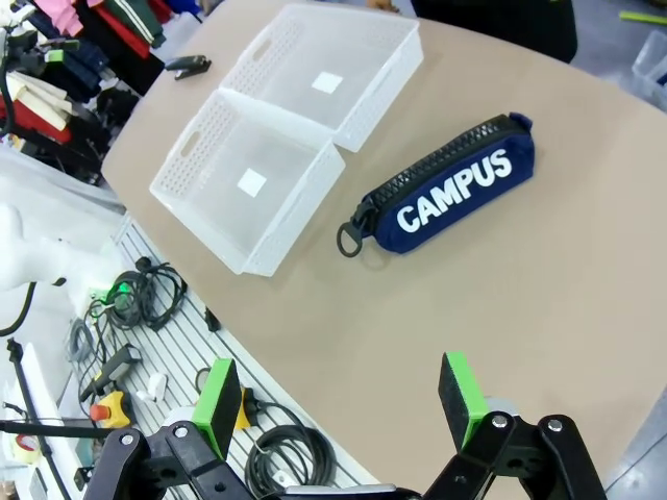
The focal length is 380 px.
* **the spot at (42, 210) distance from viewpoint:** 152 cm
* **viewer distance to the spot at (477, 460):** 8 cm
* **the spot at (468, 303)-the spot at (56, 348) closer to camera:** the spot at (468, 303)
* **deeper object, the spot at (29, 168) vs the spot at (415, 302):** the spot at (29, 168)
* **the spot at (106, 217) distance to camera:** 187 cm
